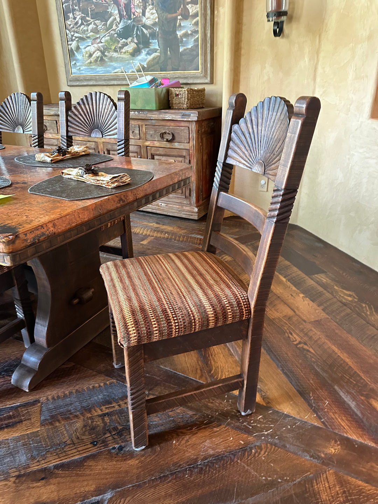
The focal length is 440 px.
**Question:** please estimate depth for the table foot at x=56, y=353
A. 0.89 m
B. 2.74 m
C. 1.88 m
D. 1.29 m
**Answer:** C

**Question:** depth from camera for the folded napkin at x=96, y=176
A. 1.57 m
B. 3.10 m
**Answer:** A

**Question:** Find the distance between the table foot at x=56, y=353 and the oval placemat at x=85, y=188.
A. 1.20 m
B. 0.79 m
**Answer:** B

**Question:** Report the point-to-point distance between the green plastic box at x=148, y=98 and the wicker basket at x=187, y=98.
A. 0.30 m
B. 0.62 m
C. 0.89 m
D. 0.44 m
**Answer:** A

